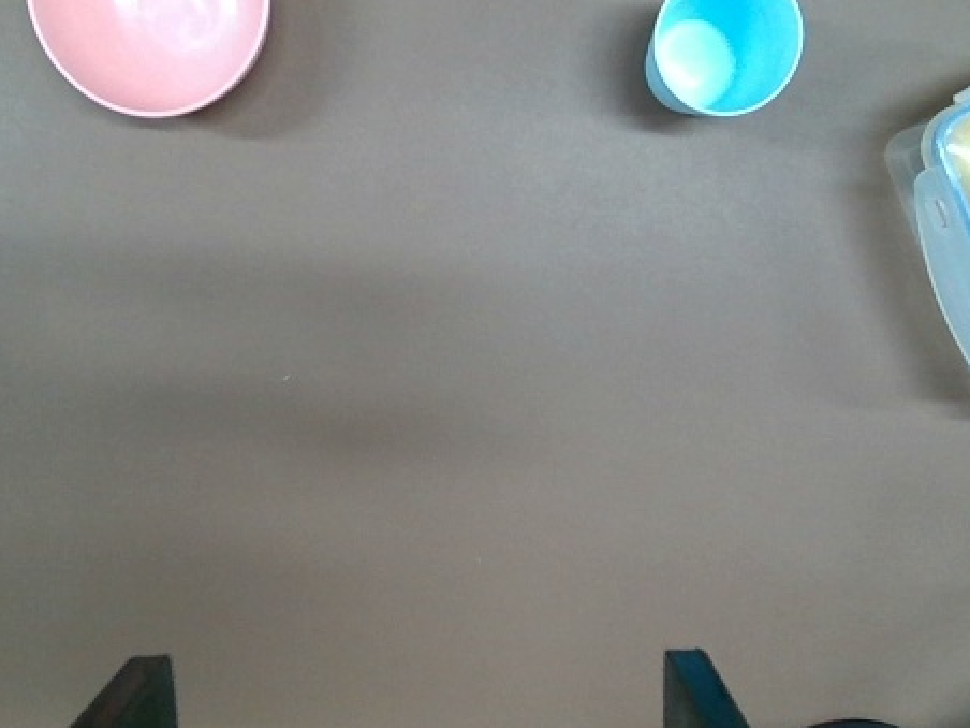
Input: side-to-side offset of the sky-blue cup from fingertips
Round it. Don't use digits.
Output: Right by six inches.
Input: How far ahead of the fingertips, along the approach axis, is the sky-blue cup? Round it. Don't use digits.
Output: Fourteen inches.
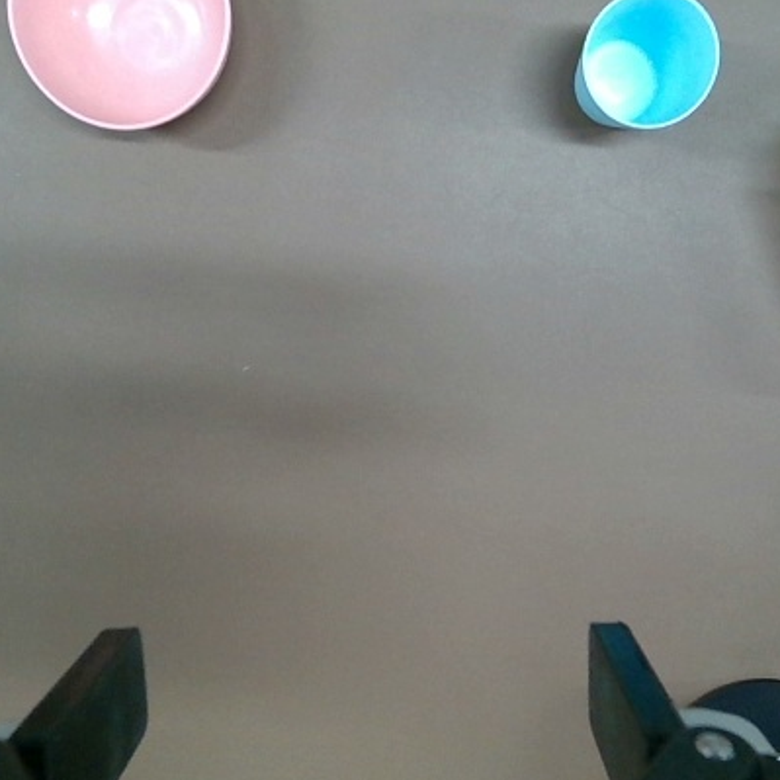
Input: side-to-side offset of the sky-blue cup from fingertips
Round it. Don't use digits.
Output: Right by six inches.
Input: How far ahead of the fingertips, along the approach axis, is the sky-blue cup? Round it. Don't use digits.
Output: Fourteen inches.
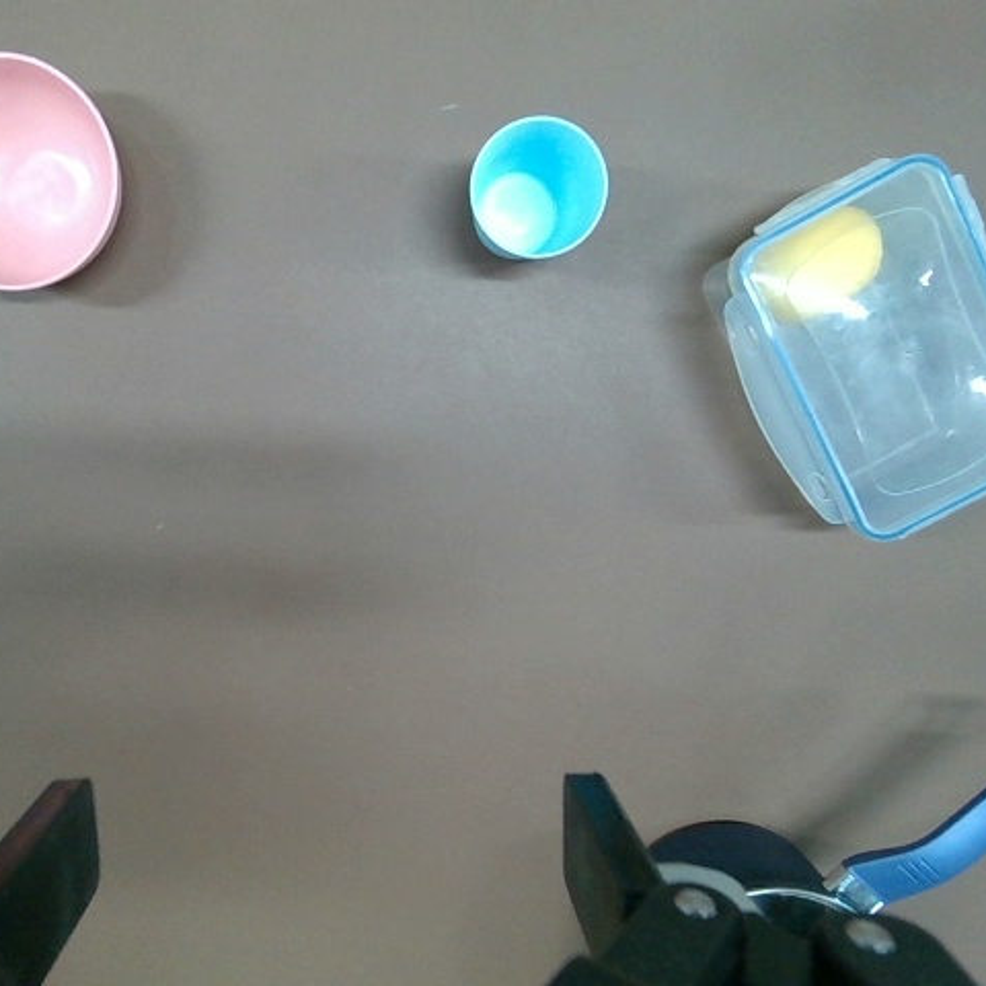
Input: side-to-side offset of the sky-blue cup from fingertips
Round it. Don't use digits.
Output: Right by four inches.
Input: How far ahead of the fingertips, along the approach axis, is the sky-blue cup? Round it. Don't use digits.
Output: Fifteen inches.
